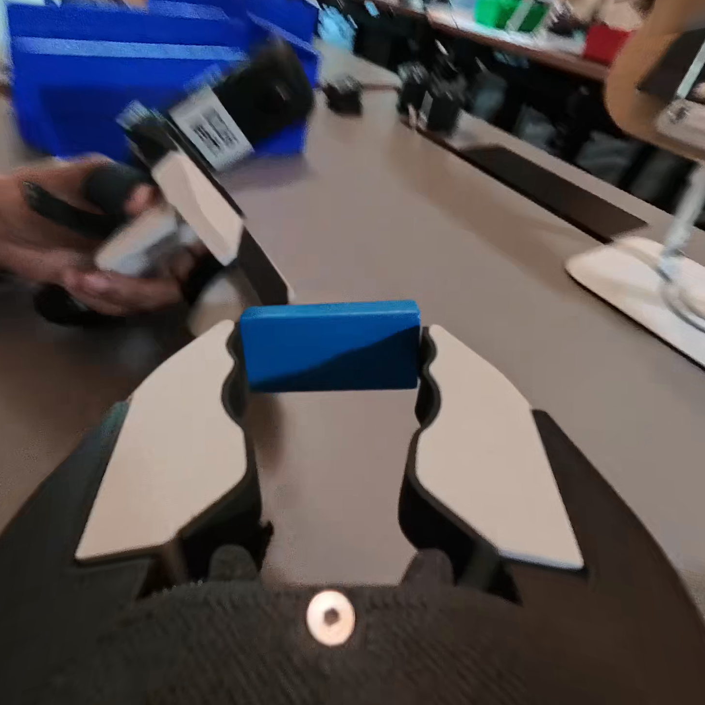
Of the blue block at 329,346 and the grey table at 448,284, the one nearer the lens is the blue block.
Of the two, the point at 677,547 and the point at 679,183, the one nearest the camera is the point at 677,547.
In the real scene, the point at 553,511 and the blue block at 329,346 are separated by 0.080 metres, point to point.
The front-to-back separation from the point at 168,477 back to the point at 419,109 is 0.589 metres.
